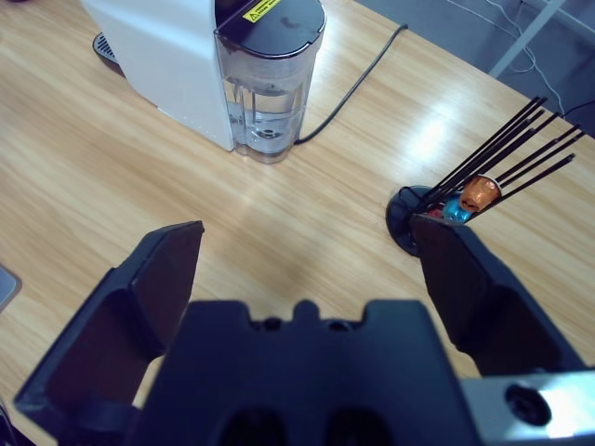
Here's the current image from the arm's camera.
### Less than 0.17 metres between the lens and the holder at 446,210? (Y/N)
N

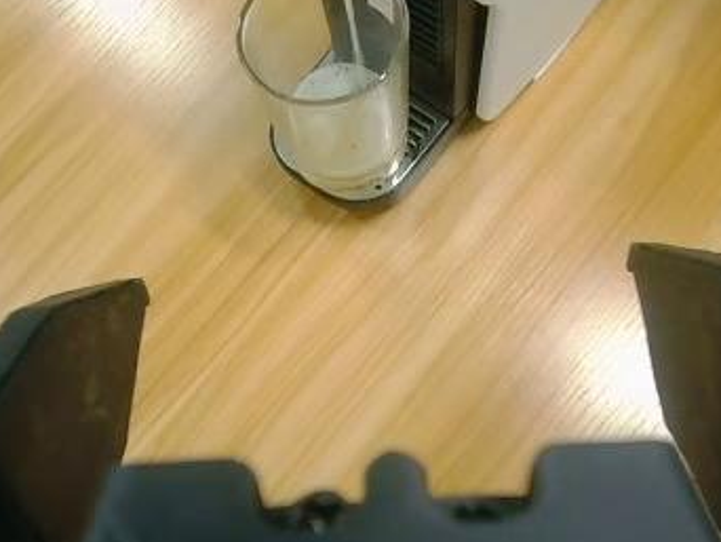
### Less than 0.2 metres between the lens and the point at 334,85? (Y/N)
N

